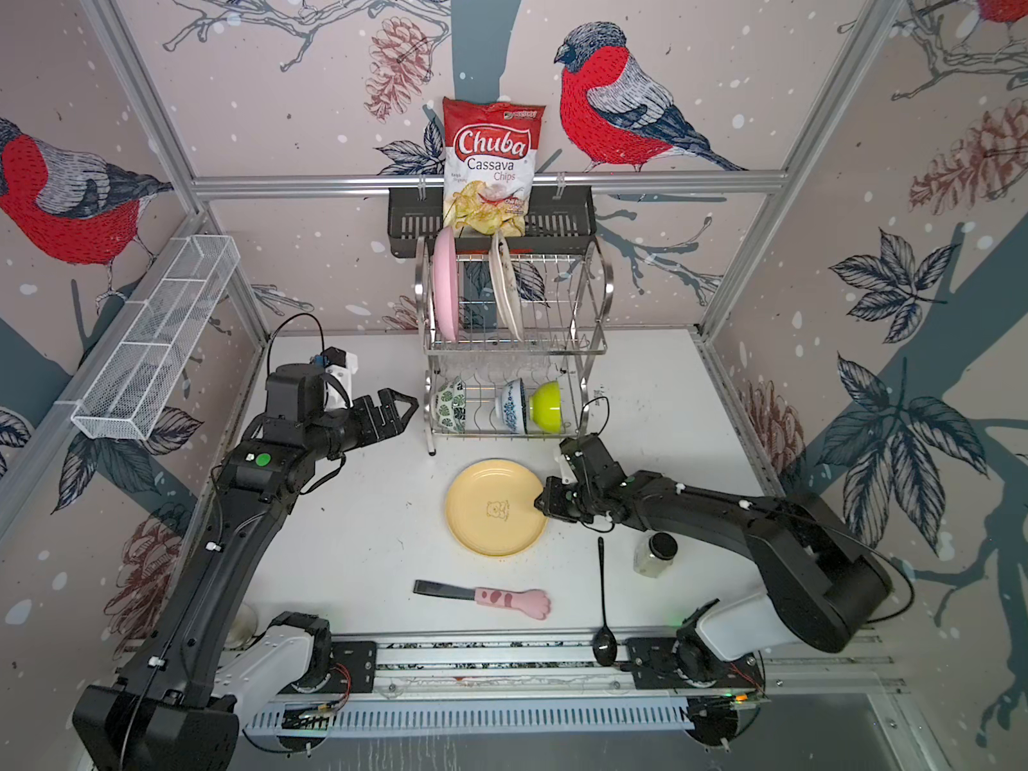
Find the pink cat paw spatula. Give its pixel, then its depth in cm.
(532, 602), 79.4 cm
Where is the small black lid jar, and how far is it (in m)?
(644, 563), 0.796 m
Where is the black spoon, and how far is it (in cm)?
(605, 650), 75.9 cm
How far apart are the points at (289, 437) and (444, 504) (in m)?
0.469
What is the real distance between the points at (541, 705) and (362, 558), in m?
0.380
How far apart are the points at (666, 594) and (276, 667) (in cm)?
63.8
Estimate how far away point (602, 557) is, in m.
0.858
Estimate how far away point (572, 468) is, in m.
0.755
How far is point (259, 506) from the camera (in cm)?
47.2
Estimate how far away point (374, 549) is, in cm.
87.5
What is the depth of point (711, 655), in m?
0.636
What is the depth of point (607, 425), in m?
0.843
